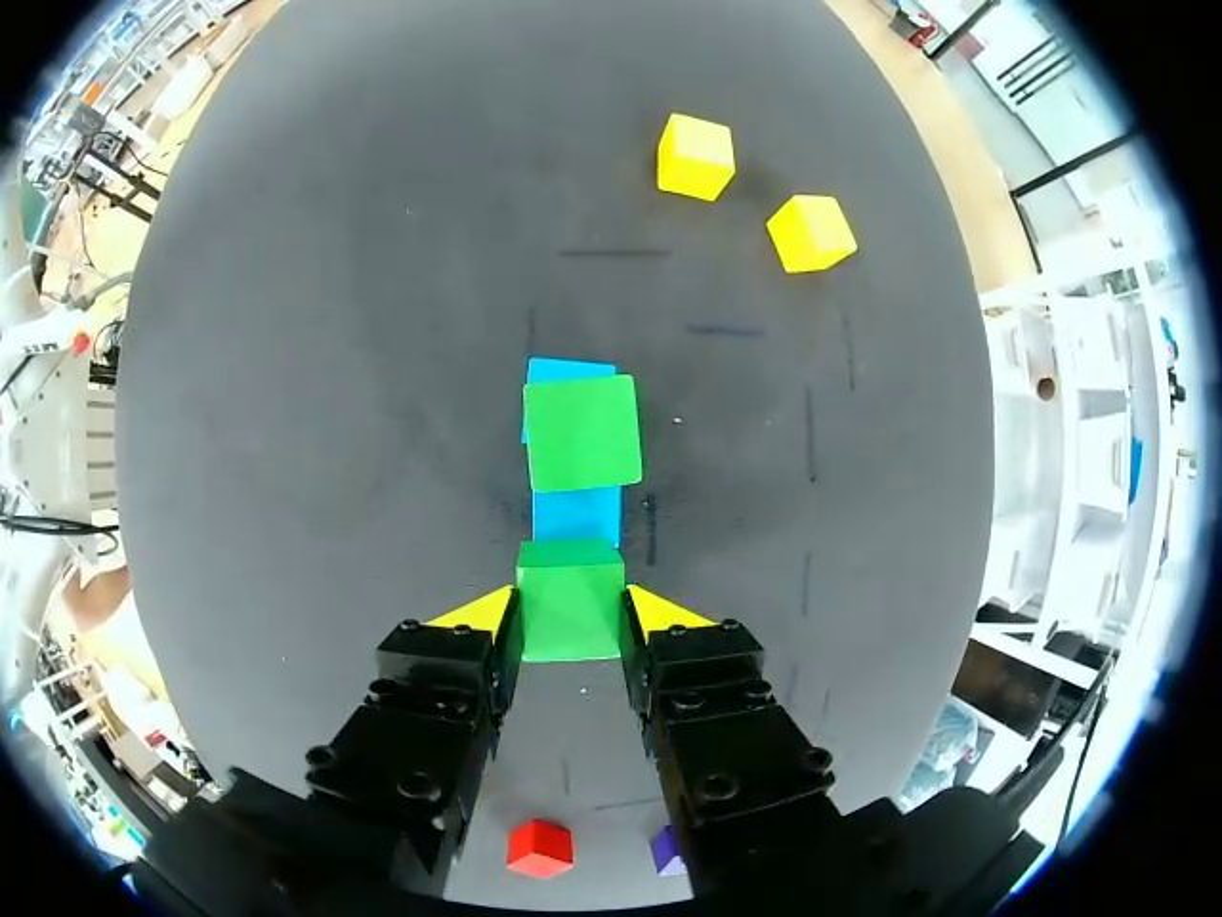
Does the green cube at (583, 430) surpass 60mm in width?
nope
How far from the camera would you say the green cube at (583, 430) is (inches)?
around 4.2in
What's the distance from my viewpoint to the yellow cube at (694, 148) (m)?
around 0.139m
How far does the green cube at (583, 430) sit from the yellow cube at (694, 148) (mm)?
around 141mm
